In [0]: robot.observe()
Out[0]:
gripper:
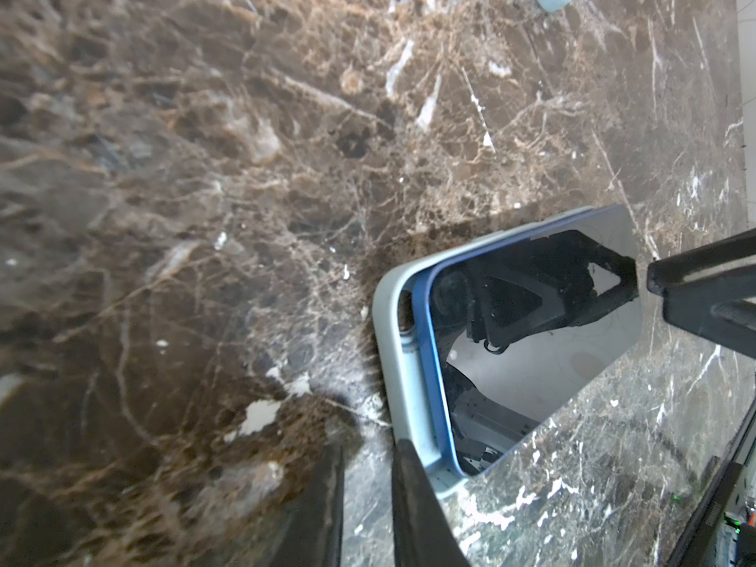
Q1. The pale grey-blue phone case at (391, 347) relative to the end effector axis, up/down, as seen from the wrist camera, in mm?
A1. 25 up

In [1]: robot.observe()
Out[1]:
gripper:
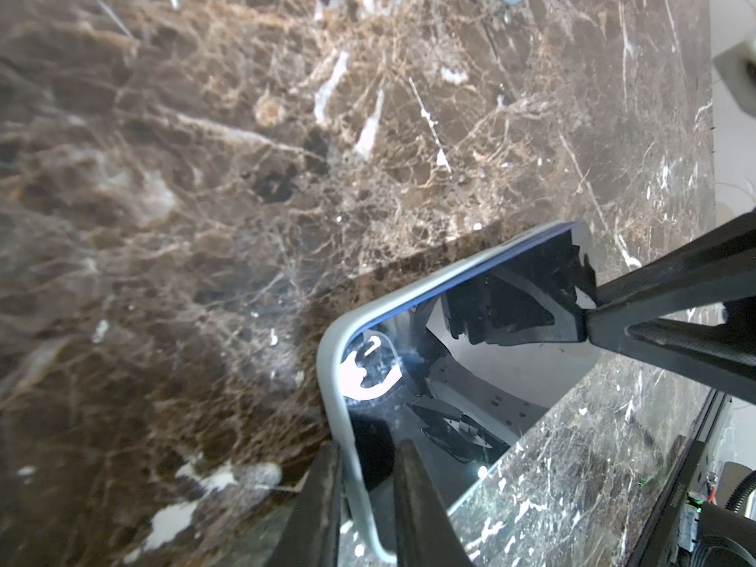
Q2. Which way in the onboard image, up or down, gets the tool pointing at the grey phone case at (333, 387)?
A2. up

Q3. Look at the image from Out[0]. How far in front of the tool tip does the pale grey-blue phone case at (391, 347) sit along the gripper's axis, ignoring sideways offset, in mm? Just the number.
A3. 18

